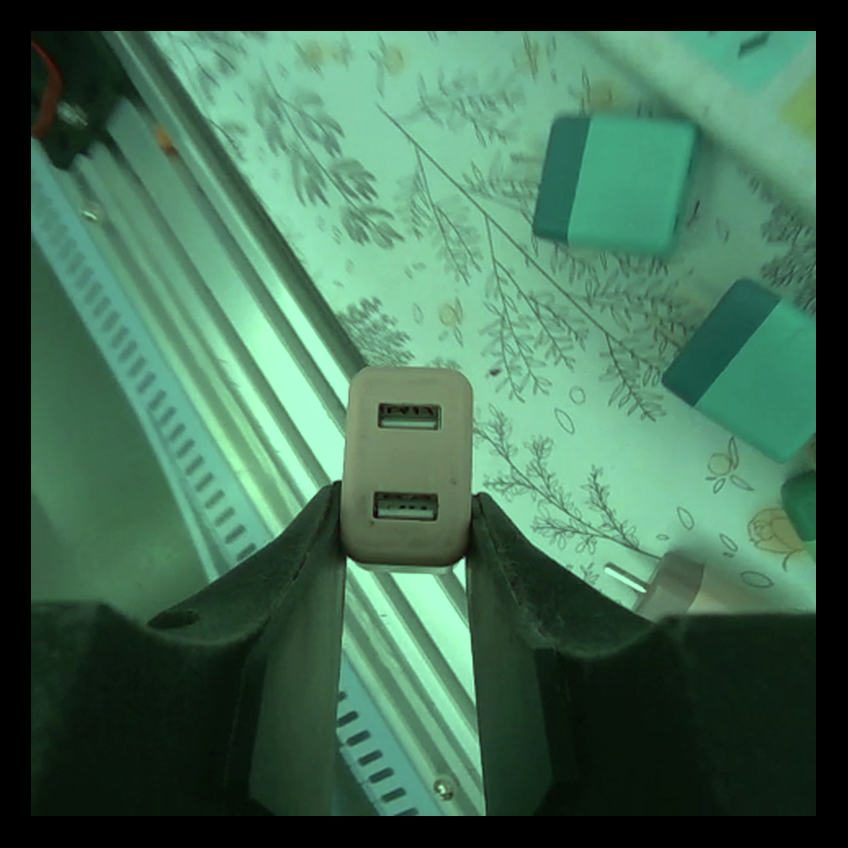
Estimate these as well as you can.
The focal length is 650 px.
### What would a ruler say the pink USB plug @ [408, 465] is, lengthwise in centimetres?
4.1 cm

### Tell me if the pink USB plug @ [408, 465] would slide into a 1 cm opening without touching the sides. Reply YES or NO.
NO

